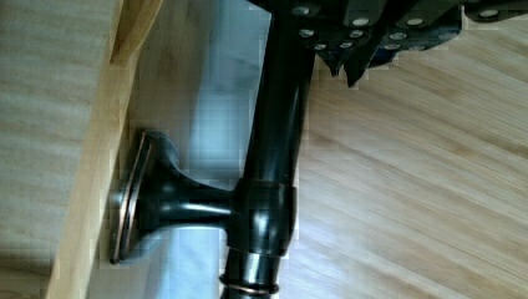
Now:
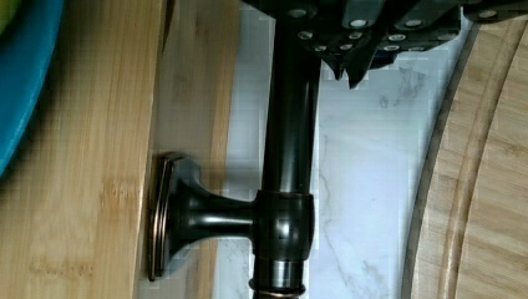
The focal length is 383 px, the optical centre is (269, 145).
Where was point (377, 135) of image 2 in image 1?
[212, 123]
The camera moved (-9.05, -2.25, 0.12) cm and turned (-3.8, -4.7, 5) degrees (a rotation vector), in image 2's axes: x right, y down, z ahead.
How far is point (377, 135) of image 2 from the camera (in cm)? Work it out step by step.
Same point in image 1: (212, 123)
Lens distortion: small
Corrected for the turn = (212, 123) rotated by (3.8, 4.7, -5) degrees = (241, 101)
Disparity in x = 241 - 377 = -136 px
Pixels from centre = 241 - 269 = -28 px
Depth = (focal length * move right - pixels from centre * move ahead) / disparity = (383 * (-9.05) - (-28) * 0.12) / (-136) = (-3466.15 - (-3.36)) / (-136) = -3462.79 / (-136) = 25.5 cm
